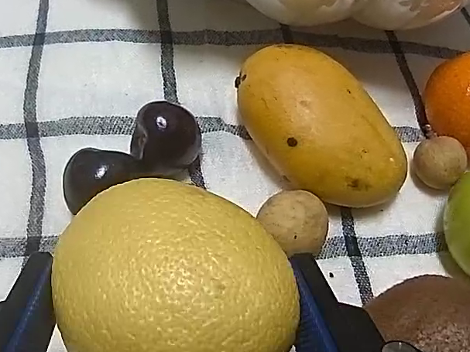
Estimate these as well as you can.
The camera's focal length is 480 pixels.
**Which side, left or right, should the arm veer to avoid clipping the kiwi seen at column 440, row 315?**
left

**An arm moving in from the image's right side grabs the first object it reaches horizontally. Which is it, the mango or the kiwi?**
the kiwi

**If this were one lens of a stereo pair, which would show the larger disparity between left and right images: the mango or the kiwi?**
the kiwi

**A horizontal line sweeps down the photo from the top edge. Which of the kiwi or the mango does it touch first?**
the mango

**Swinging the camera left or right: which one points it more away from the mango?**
left

